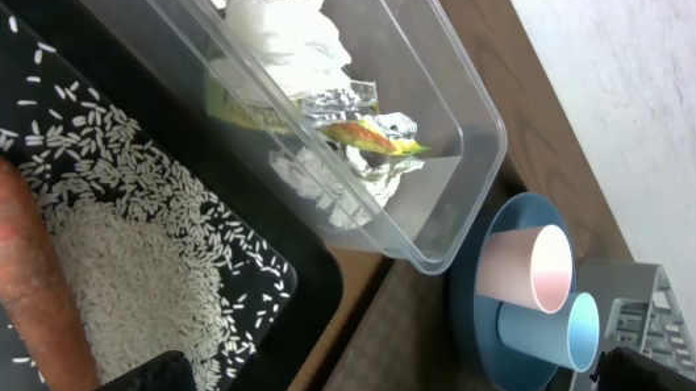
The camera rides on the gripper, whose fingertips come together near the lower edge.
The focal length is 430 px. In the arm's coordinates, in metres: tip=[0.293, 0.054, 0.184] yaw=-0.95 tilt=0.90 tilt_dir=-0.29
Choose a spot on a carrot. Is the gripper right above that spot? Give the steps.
Carrot: pixel (11, 246)
Going straight down, the gripper lands at: (143, 293)
Gap right in the picture ≈ -0.056 m
Gap up in the picture ≈ 0.025 m
Picture right, in the arm's axes = (cos(yaw), sin(yaw)) = (cos(-0.95), sin(-0.95)) = (0.582, -0.813)
Picture up, in the arm's axes = (-sin(yaw), cos(yaw)) = (0.813, 0.582)
Move = gap right × picture right + gap up × picture up = -0.056 × (0.582, -0.813) + 0.025 × (0.813, 0.582) = (-0.012, 0.060) m
New position = tip + move = (0.293, 0.054) + (-0.012, 0.060) = (0.281, 0.114) m
Length of the move = √((-0.012)² + 0.060²) = 0.061 m
Lined up (within 0.02 m)? 0.061 ≥ 0.02, so no
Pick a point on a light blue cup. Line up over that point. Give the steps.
Light blue cup: pixel (557, 337)
Going straight down, the gripper lands at: (143, 293)
Gap right in the picture ≈ 0.325 m
Gap up in the picture ≈ -0.059 m
Picture right, in the arm's axes = (cos(yaw), sin(yaw)) = (cos(-0.95), sin(-0.95)) = (0.582, -0.813)
Picture up, in the arm's axes = (-sin(yaw), cos(yaw)) = (0.813, 0.582)
Move = gap right × picture right + gap up × picture up = 0.325 × (0.582, -0.813) + (-0.059) × (0.813, 0.582) = (0.141, -0.299) m
New position = tip + move = (0.293, 0.054) + (0.141, -0.299) = (0.434, -0.245) m
Length of the move = √(0.141² + (-0.299)²) = 0.331 m
Already lined up (within 0.02 m)? 0.331 ≥ 0.02, so no
